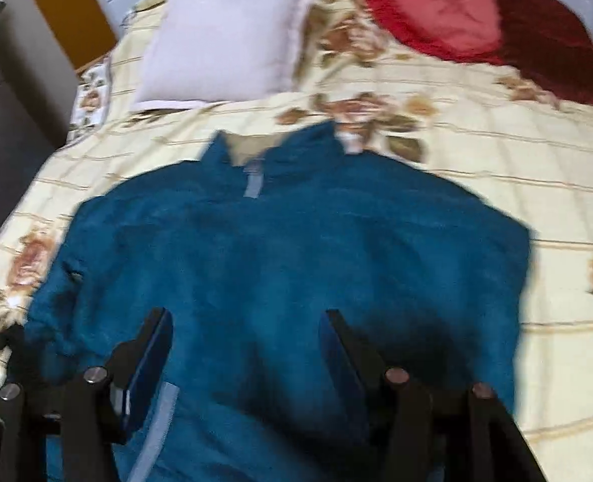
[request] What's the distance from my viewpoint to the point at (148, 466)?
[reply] Looks like 18.3 cm.
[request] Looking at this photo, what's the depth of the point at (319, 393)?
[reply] Looks like 19.1 cm.
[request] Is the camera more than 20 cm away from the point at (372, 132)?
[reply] yes
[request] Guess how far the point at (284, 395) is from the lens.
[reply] Looks like 19.5 cm.
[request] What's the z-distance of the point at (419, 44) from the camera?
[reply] Depth: 64.3 cm.
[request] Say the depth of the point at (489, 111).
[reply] The depth is 40.3 cm.
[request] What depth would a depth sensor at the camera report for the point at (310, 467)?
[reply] Roughly 17.0 cm from the viewpoint.
